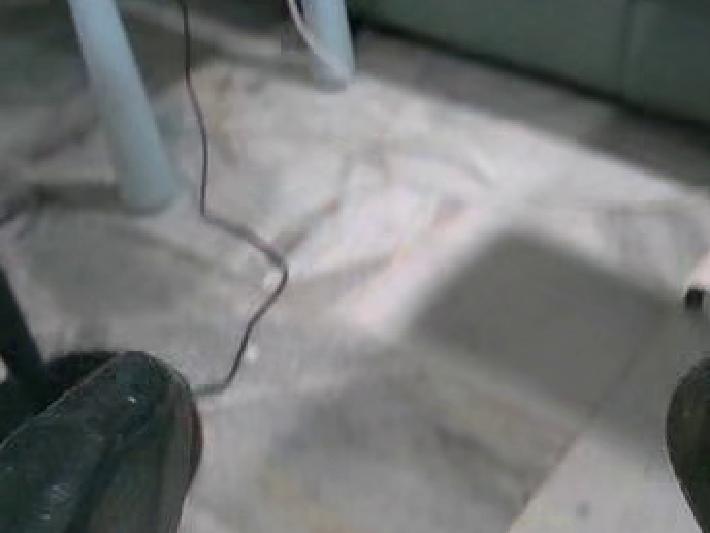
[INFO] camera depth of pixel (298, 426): 37.4in.
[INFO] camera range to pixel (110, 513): 2.8in.
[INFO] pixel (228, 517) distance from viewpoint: 34.3in.
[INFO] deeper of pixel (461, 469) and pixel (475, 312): Pixel (475, 312).
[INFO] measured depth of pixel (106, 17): 43.3in.
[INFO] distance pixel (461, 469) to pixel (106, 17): 28.0in.
